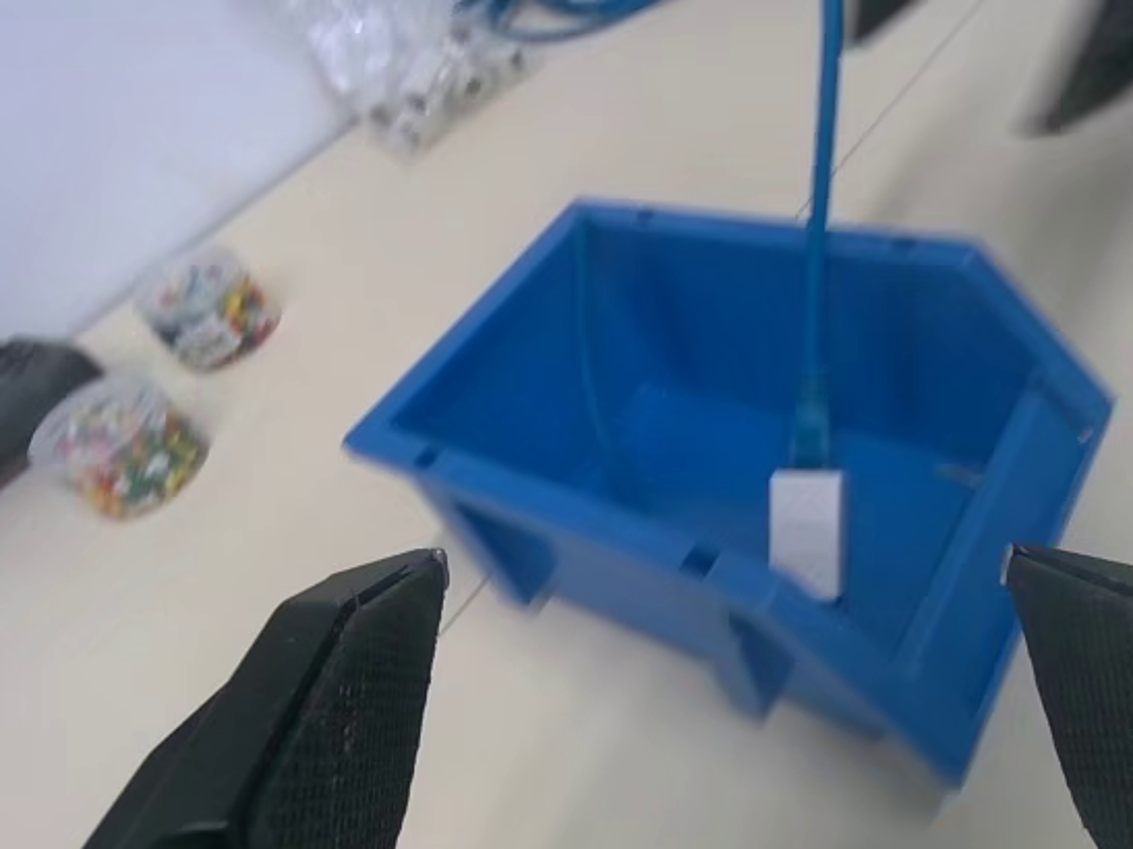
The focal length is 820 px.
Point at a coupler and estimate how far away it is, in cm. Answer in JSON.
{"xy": [804, 529], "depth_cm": 25.0}
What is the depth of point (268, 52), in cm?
57.1
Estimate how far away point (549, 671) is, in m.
0.28
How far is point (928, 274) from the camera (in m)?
0.23
